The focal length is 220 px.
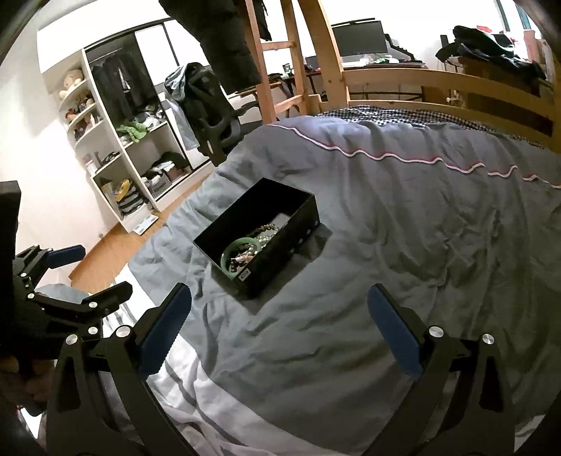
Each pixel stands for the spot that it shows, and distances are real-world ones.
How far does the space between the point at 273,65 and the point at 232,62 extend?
1.859m

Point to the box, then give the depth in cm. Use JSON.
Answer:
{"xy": [281, 256], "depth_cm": 31.6}

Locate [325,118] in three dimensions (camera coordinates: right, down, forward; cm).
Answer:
(13.7, -33.3, 59.6)

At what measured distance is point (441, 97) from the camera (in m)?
1.101

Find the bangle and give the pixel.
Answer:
(231, 249)

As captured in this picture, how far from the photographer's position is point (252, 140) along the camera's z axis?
45.8 cm

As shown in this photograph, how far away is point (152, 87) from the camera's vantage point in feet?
4.877

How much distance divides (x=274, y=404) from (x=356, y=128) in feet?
2.124

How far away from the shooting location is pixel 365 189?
363 mm

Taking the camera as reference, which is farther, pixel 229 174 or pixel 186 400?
pixel 229 174

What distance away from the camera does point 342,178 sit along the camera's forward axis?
41.3 cm

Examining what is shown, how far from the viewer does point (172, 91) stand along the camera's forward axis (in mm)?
1081

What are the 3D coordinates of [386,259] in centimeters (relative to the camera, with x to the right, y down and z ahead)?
(14.7, 4.5, 27.3)

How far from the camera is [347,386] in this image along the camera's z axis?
171 millimetres

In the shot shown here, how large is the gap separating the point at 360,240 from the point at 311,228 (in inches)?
3.24

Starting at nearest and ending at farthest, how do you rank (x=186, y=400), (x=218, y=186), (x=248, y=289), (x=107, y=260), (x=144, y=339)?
(x=144, y=339) → (x=186, y=400) → (x=248, y=289) → (x=218, y=186) → (x=107, y=260)

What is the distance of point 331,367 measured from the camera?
196 millimetres

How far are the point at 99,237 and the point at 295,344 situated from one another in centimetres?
267.4

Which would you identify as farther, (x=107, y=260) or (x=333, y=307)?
(x=107, y=260)
